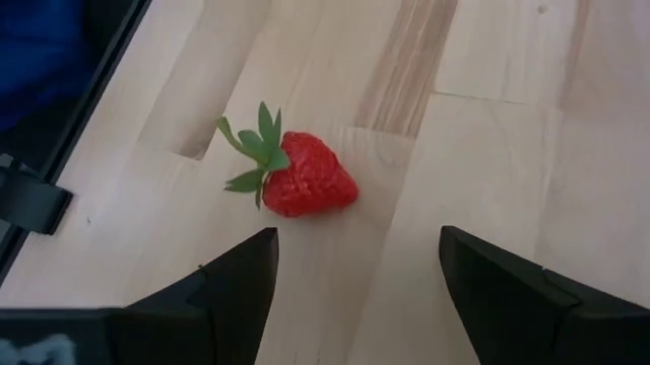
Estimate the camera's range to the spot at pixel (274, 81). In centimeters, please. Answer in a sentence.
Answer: Measured from the camera, the spot at pixel (274, 81) is 16.1 centimeters away.
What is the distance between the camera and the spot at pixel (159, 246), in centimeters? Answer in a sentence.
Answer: The spot at pixel (159, 246) is at a depth of 15.4 centimeters.
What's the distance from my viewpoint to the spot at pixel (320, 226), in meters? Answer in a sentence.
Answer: The z-distance from the camera to the spot at pixel (320, 226) is 0.133 meters.
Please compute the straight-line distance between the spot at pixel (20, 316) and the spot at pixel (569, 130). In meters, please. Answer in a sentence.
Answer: The straight-line distance between the spot at pixel (20, 316) and the spot at pixel (569, 130) is 0.147 meters.
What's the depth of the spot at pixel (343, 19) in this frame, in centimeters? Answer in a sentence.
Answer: In this image, the depth of the spot at pixel (343, 19) is roughly 15.9 centimeters.
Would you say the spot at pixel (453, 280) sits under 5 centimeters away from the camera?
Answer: No
